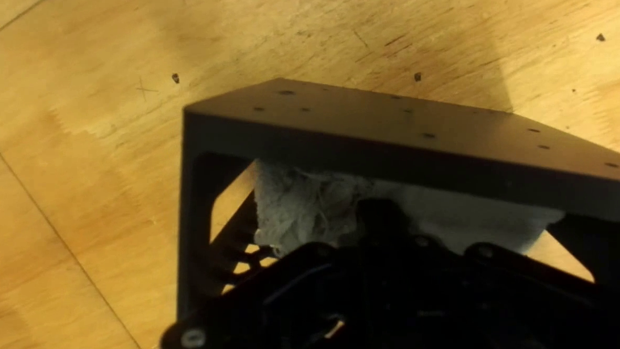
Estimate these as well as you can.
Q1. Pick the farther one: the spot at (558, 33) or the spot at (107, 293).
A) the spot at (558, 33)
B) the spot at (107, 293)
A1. B) the spot at (107, 293)

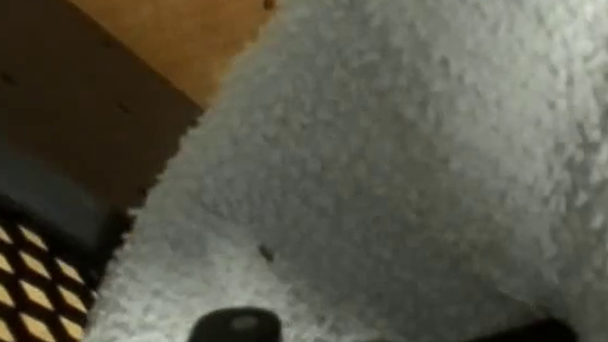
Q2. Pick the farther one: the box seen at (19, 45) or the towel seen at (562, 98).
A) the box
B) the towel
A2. A) the box

